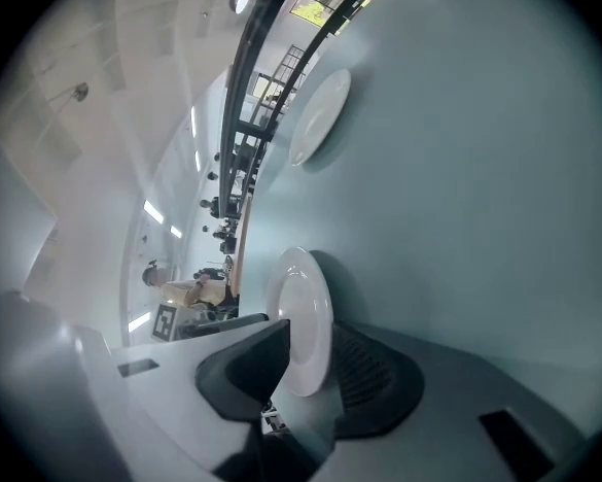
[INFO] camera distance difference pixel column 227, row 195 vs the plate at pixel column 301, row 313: 136.7 cm.
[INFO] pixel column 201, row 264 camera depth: 588.9 cm.
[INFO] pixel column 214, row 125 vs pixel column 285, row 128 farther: Pixel column 214, row 125.
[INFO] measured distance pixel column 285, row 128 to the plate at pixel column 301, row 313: 48.5 cm.
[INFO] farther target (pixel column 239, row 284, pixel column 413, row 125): Pixel column 239, row 284.
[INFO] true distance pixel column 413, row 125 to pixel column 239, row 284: 129.3 cm.
